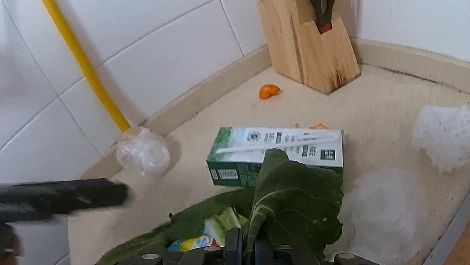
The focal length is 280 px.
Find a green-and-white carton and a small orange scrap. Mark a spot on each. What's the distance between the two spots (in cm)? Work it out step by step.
Green-and-white carton: pixel (236, 167), depth: about 26.9 cm
Small orange scrap: pixel (268, 89), depth: about 43.9 cm
Difference in the image plane: about 13.1 cm
Depth difference = 43.9 - 26.9 = 17.0 cm
Distance = sqrt(difference in the image plane^2 + depth difference^2) = sqrt(13.1^2 + 17.0^2) = 21.5 cm
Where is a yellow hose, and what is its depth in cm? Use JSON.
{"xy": [51, 7], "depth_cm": 28.8}
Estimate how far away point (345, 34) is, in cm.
36.8
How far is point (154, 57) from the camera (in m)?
0.43
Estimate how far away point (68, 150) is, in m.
0.41
